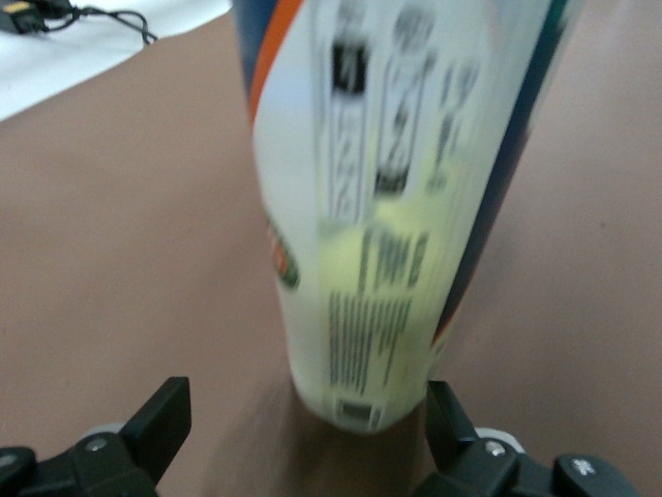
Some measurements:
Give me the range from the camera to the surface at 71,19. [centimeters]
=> 62.8 cm
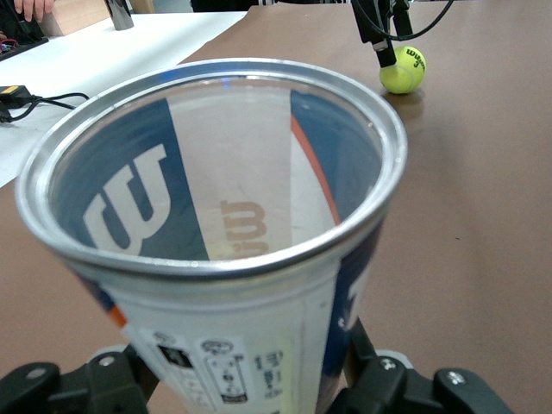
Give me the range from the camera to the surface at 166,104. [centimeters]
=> 13.1 cm
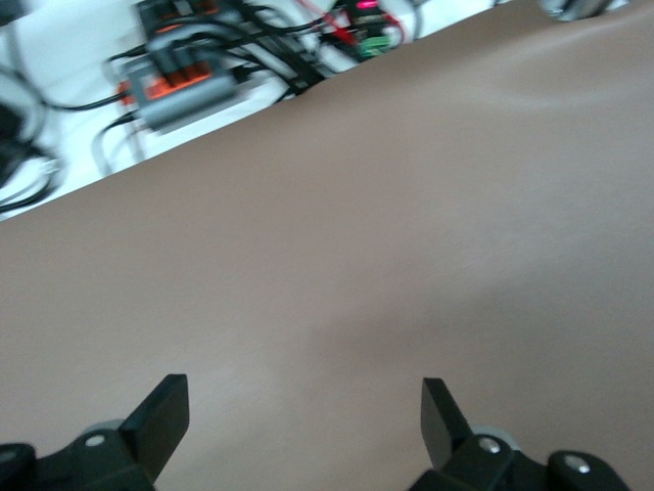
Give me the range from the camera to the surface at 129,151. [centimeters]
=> 40.1 cm
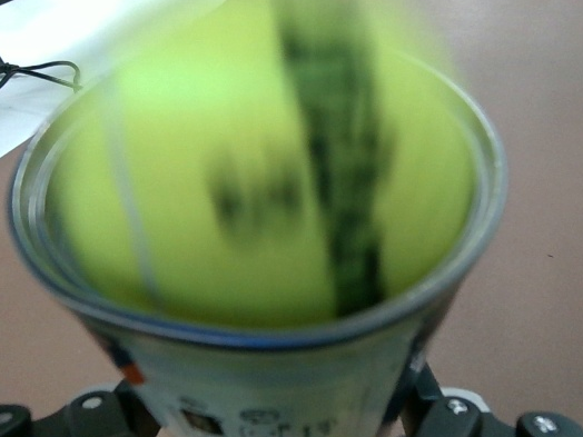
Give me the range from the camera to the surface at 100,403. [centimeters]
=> 11.3 cm
